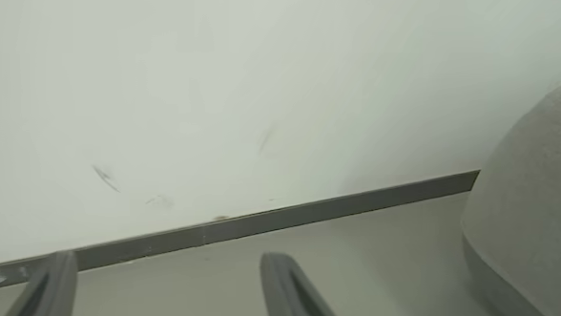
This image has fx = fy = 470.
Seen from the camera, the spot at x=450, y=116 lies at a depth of 0.932 metres.
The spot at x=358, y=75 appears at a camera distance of 0.806 metres.
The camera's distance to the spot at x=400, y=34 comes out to 0.801 metres.
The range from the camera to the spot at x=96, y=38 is 0.606 metres.
